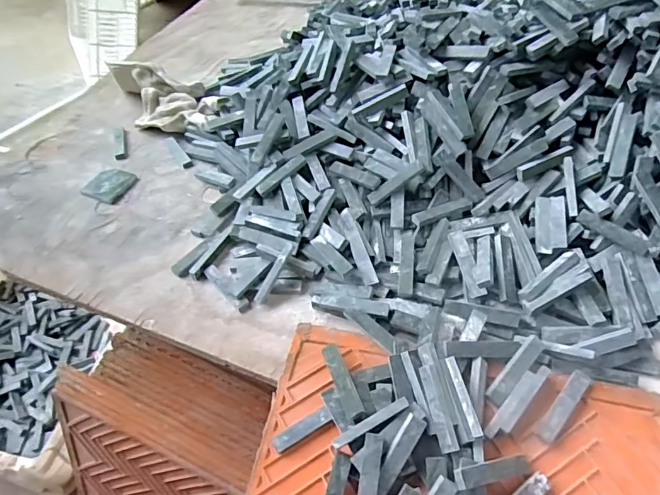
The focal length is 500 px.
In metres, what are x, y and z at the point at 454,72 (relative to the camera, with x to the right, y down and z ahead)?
(0.130, -0.184, 0.521)

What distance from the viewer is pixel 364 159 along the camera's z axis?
527 mm

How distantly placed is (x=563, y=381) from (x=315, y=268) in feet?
0.76

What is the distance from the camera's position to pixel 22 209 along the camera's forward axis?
0.54 meters

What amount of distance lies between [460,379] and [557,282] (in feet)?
0.40

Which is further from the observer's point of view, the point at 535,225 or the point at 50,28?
the point at 50,28

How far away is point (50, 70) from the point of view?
1.41 meters

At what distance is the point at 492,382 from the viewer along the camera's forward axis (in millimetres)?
395

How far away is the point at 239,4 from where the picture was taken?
32.80 inches

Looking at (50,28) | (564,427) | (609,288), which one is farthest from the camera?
(50,28)

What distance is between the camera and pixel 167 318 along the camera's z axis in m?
0.46

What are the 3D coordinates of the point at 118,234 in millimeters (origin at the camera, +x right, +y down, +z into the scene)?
(-219, -13, 515)

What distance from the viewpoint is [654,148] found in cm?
45.1

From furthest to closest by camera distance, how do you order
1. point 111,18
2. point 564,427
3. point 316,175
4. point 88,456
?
point 111,18, point 88,456, point 316,175, point 564,427

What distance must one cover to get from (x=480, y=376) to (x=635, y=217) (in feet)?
0.71

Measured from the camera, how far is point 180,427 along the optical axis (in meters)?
0.58

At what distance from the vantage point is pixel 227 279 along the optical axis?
18.93 inches

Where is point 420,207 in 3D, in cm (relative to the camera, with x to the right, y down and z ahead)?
(9.1, -4.1, 50.1)

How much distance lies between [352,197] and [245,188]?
114 mm

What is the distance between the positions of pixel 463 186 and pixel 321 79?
20.1 centimetres

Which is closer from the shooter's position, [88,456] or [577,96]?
[577,96]

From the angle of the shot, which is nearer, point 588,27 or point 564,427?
point 564,427

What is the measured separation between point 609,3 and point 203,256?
0.47 metres
